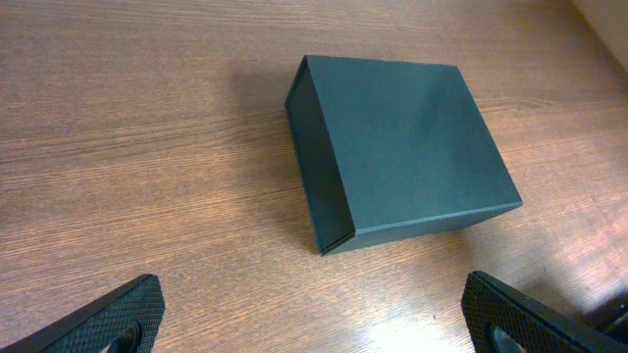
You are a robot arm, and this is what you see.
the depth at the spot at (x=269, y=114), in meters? The spot at (x=269, y=114) sits about 0.368m away.
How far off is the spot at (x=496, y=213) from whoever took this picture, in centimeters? The camera is 32.7cm from the spot at (x=496, y=213).
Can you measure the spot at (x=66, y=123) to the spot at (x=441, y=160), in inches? My estimate is 13.9in.
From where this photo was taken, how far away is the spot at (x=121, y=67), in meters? Estimated at 0.330m.
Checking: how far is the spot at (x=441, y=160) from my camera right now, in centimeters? Around 31.1cm.
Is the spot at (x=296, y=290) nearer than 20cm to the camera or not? No.
